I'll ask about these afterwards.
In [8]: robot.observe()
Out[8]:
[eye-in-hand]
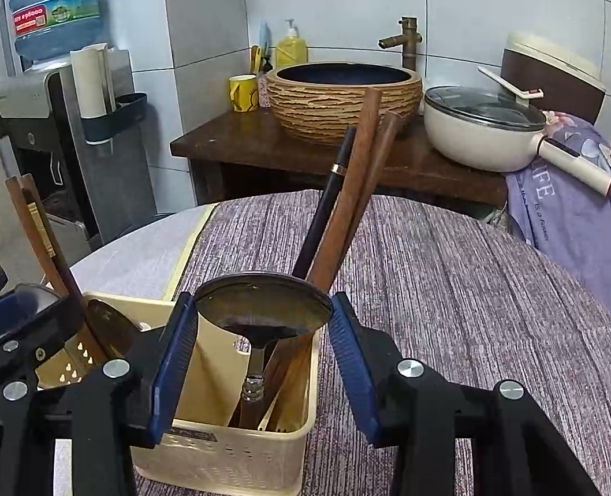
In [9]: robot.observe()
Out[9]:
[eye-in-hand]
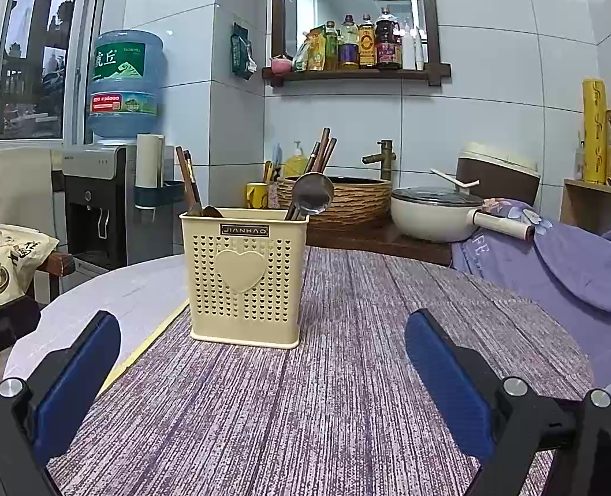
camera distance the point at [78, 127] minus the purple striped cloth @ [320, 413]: 82.1cm.
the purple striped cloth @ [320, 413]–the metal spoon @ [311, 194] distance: 22.9cm.
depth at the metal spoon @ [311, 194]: 38.9cm.
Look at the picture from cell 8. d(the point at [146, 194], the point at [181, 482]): 96.2cm.
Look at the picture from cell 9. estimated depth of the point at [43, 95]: 97.9cm.
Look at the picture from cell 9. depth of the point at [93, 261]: 108.2cm.
